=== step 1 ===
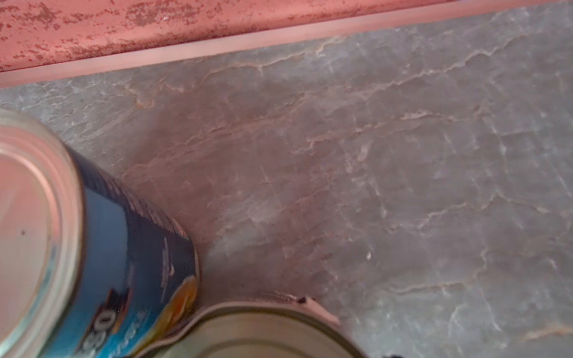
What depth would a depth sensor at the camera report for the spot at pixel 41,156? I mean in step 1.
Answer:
87 millimeters.
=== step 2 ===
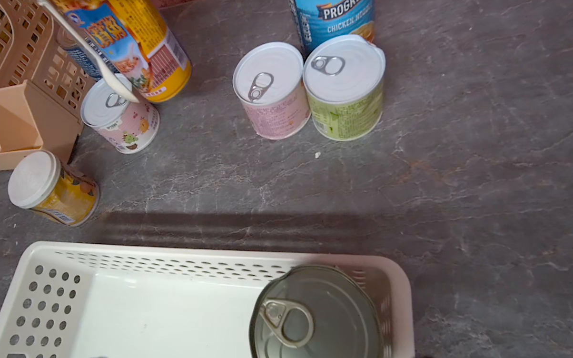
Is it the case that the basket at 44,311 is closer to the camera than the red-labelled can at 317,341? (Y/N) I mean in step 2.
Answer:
N.
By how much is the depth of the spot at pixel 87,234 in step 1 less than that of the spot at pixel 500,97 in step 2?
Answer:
254 millimeters.
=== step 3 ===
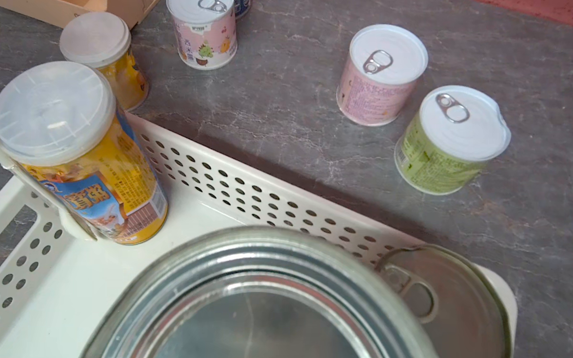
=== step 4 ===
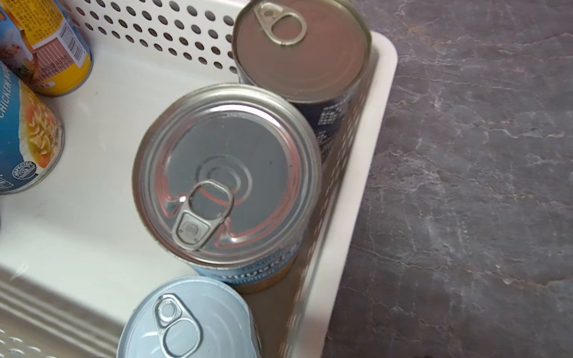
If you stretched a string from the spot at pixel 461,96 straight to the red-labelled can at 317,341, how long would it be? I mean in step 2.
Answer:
279 millimeters.
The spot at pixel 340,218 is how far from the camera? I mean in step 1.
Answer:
192 millimeters.
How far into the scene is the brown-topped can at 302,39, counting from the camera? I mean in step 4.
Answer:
178 millimeters.
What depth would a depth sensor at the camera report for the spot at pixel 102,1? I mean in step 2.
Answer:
242 millimeters.
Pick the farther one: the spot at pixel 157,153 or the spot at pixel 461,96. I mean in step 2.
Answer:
The spot at pixel 157,153.
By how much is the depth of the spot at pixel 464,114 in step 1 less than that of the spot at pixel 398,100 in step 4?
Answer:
89 millimeters.
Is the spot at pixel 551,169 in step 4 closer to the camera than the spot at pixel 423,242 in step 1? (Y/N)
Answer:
N.
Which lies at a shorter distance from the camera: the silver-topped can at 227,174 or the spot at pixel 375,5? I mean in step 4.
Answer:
The silver-topped can at 227,174.
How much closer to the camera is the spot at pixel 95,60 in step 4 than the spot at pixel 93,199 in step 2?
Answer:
86 millimeters.
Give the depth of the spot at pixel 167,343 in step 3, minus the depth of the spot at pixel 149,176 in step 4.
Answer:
-71 millimeters.
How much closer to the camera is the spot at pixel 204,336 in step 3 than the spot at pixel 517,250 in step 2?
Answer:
201 millimeters.
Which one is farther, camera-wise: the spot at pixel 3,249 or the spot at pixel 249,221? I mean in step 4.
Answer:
The spot at pixel 3,249.
